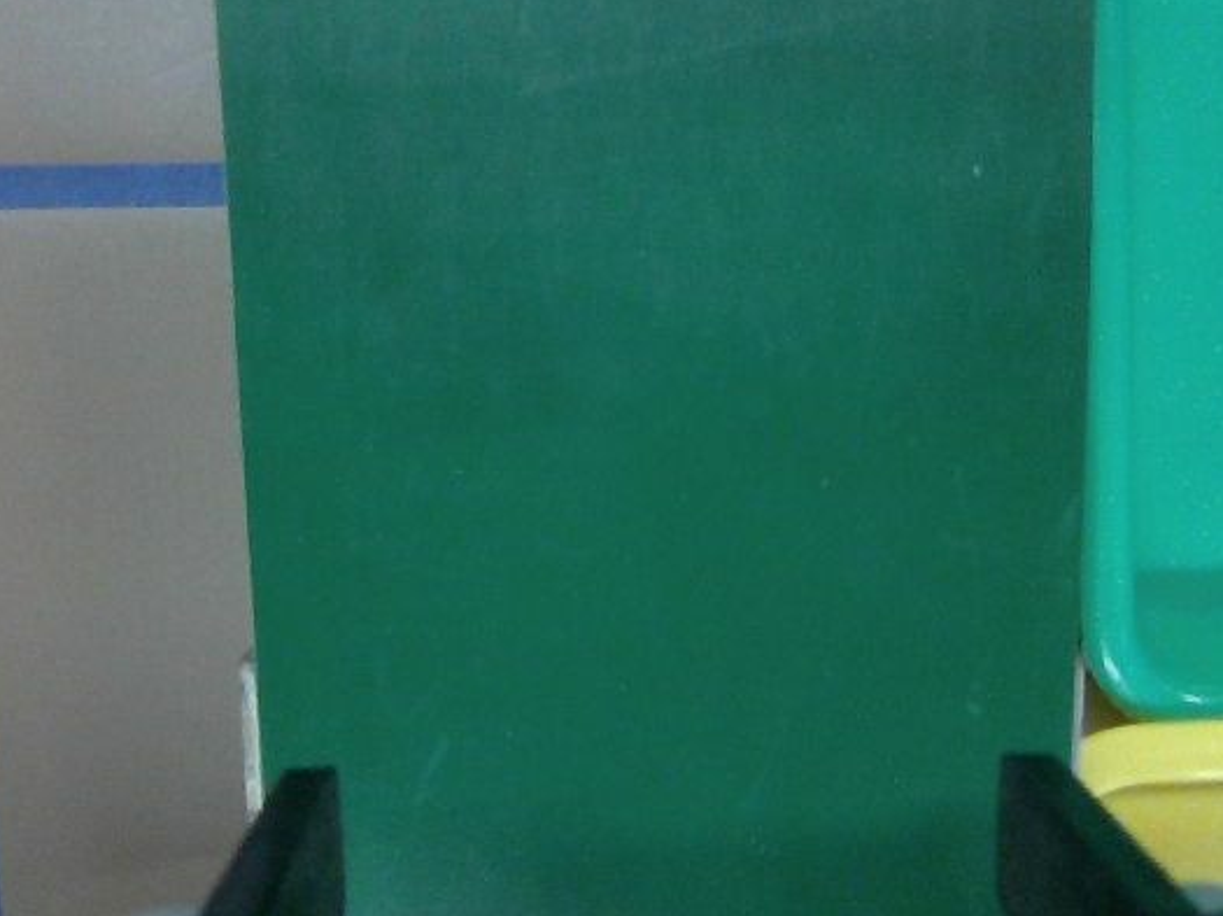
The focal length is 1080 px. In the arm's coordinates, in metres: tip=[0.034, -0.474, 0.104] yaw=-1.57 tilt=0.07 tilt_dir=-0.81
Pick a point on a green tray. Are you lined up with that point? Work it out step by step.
Green tray: pixel (1207, 304)
Going straight down, the gripper lands at: (637, 696)
Offset right in the image ≈ 0.146 m
Offset up in the image ≈ 0.069 m
Image right, in the arm's axes = (cos(yaw), sin(yaw)) = (cos(-1.57), sin(-1.57)) = (0.001, -1.000)
Image up, in the arm's axes = (-sin(yaw), cos(yaw)) = (1.000, 0.001)
Move = offset right × image right + offset up × image up = 0.146 × (0.001, -1.000) + 0.069 × (1.000, 0.001) = (0.069, -0.146) m
Goal = tip + move = (0.034, -0.474) + (0.069, -0.146) = (0.103, -0.620) m
Length of the move = √(0.069² + (-0.146)²) = 0.161 m
Lined up (within 0.02 m)? 0.161 ≥ 0.02, so no
